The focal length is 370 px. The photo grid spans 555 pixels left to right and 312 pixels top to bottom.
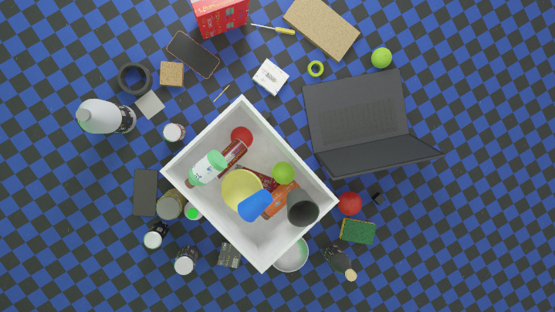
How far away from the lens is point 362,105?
1.232 meters

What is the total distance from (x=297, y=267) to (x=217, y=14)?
82.8cm

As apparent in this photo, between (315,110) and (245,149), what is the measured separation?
282 mm

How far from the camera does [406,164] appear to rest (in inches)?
41.62

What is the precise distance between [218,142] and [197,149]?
0.071 m

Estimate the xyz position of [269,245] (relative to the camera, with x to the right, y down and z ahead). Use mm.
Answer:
(-27, 281, 1129)

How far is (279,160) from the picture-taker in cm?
121.9

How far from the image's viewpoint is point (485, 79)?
129.4cm

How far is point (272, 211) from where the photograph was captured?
115.6 centimetres

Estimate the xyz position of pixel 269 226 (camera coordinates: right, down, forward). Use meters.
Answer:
(-0.029, 0.240, 1.229)

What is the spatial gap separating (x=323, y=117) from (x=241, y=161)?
1.009 ft

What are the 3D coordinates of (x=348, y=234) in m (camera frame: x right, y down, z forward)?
(0.241, 0.267, 1.239)

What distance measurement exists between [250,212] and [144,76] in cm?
54.3

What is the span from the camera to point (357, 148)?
1.203 meters

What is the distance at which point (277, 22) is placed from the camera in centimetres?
119.1

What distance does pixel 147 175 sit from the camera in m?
1.163

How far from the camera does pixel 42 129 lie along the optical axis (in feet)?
3.682

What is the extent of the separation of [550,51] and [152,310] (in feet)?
5.389
